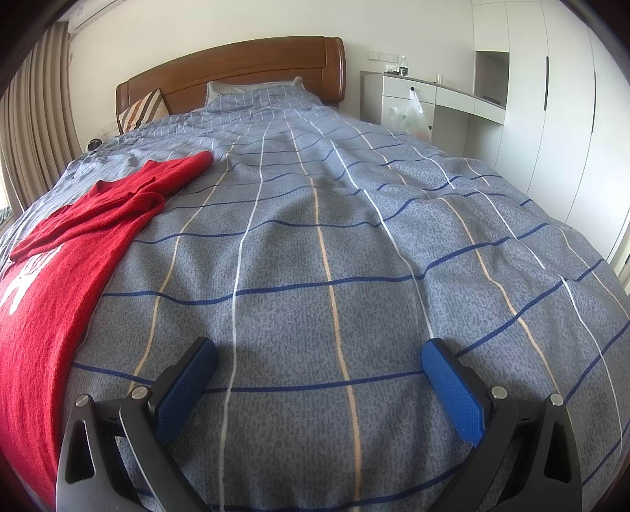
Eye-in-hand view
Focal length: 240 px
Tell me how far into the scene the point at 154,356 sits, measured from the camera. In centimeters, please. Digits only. 7.9
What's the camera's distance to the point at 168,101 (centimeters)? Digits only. 118.3
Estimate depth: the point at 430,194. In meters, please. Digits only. 0.174
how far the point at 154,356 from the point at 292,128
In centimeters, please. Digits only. 45.1
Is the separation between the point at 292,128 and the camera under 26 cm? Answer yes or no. no
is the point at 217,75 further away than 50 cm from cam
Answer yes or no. yes
